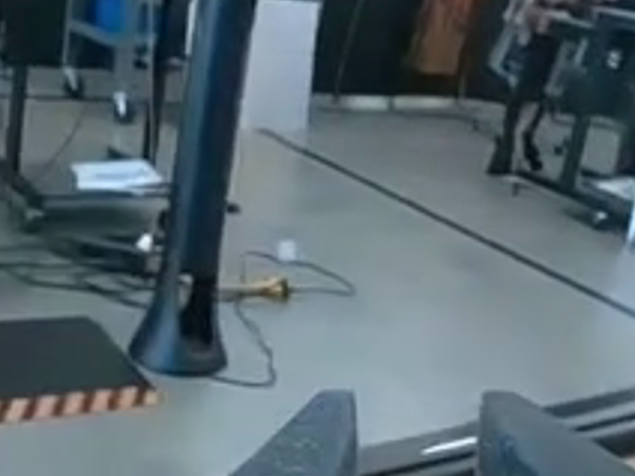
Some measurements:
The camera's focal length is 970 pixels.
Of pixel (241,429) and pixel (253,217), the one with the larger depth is pixel (253,217).
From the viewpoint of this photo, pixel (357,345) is 2.81 m away.
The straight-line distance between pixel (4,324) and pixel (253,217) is 1.40 m.
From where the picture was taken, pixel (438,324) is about 3.05 m away.
